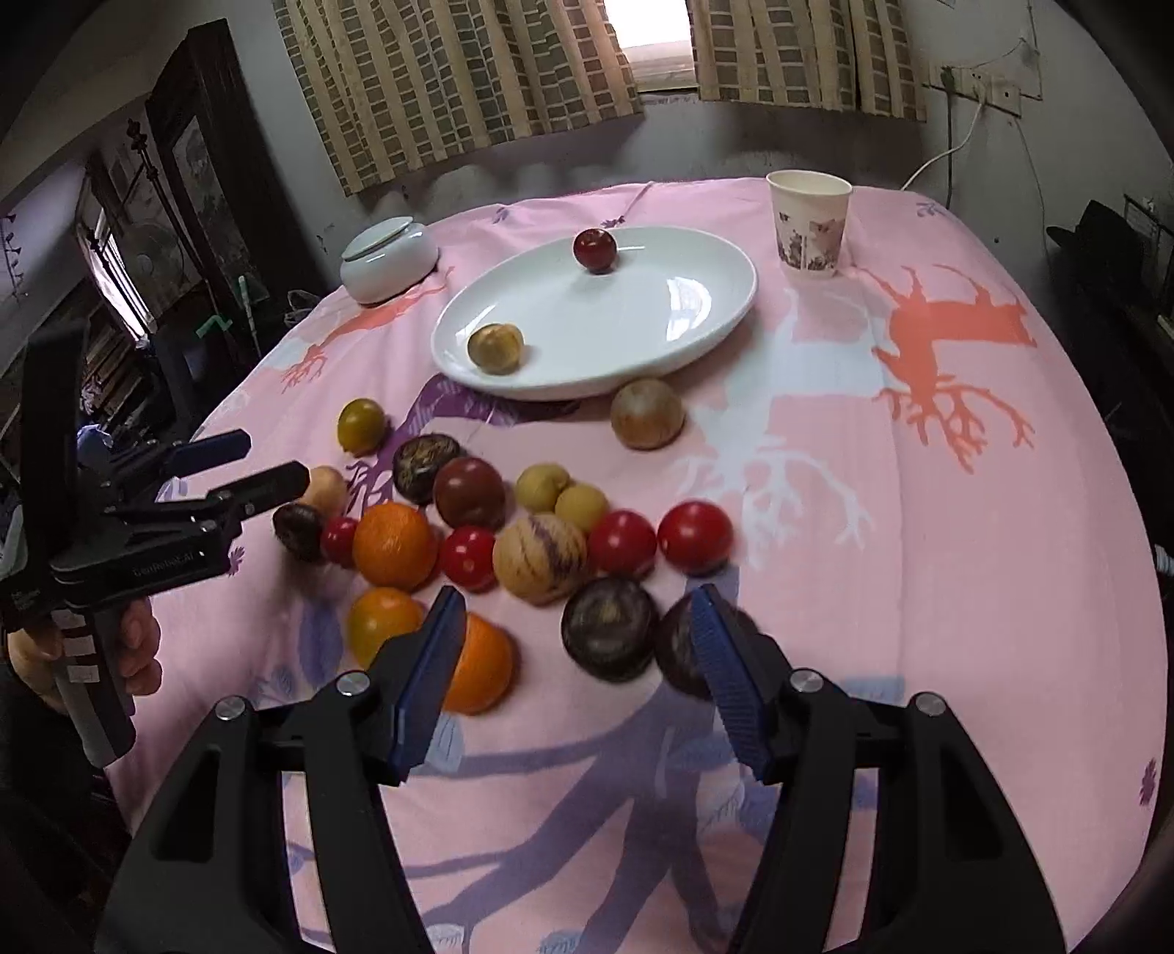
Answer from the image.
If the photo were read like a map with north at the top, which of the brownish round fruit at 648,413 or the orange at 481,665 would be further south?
the orange
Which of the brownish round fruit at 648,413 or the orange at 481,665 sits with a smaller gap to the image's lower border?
the orange
